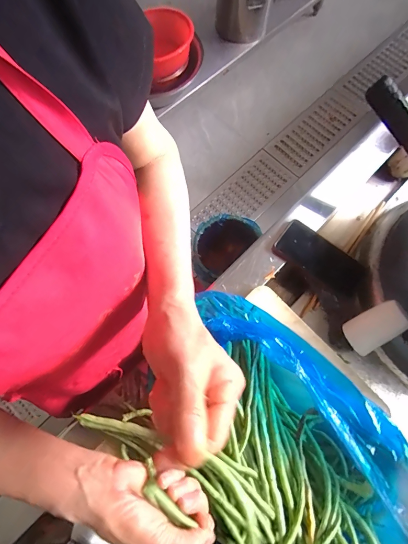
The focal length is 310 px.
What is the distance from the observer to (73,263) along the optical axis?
0.220m

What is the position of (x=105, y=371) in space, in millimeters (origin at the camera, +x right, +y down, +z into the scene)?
(-137, 139, 439)

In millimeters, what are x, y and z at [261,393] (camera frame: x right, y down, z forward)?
(83, 176, 453)

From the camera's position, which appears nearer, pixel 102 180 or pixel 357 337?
pixel 102 180

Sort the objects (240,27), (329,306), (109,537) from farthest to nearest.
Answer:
(240,27) → (329,306) → (109,537)

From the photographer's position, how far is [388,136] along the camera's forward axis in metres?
0.614

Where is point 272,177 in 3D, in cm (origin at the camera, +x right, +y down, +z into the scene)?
(33.9, -46.6, 155.0)

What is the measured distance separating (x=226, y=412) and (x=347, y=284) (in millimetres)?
404

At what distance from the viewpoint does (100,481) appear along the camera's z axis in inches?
11.95

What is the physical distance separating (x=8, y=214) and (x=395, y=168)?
2.321ft

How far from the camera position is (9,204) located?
7.05 inches

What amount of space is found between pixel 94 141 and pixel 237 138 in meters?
1.513

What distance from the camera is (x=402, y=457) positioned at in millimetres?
376

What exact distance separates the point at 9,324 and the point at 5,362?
0.103 feet

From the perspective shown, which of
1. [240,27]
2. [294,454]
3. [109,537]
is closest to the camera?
[109,537]

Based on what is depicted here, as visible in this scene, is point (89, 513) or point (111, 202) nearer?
point (111, 202)

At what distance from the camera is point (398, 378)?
1.780 ft

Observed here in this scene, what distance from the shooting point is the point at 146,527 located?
11.14 inches

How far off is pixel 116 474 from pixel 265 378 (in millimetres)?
242

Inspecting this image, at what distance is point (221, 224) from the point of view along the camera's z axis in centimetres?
116.4

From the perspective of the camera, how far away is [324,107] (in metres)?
1.583

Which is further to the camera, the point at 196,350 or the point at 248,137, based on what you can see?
the point at 248,137

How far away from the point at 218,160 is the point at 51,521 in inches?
59.22
